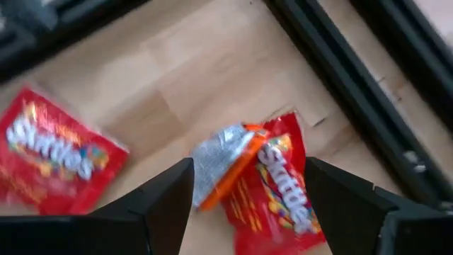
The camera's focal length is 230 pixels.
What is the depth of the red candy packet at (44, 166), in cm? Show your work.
Real span ≈ 5.8 cm
Opposite edges: (23, 200), (75, 120)
Apparent span = √((75 - 23)² + (200 - 120)²) = 95 px
Distance from the camera = focal length · real span / apparent span = 230 · 5.8 / 95 = 14.0 cm
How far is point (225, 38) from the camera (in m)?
0.166
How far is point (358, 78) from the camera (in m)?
0.147
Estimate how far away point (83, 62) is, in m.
0.162
